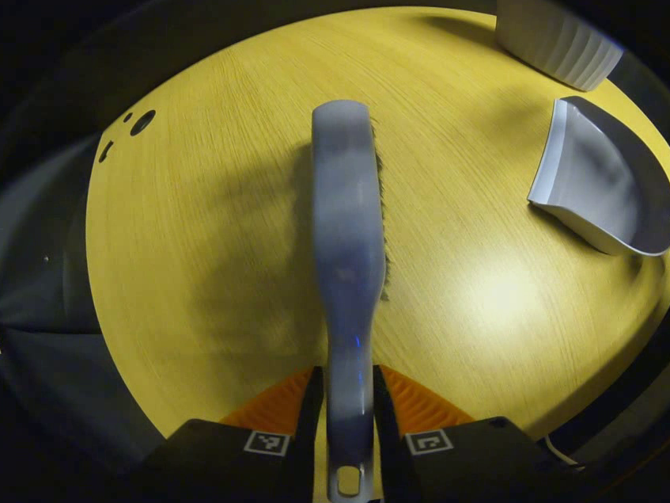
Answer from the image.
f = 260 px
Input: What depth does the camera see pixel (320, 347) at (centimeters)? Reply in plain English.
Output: Maybe 16.3 centimeters.
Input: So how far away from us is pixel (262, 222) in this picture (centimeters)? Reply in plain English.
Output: About 17.3 centimeters from the camera.
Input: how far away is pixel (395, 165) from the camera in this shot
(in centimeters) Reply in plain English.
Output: It's 16.9 centimeters away.
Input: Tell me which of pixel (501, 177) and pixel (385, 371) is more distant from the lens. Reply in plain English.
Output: I'd go with pixel (501, 177).
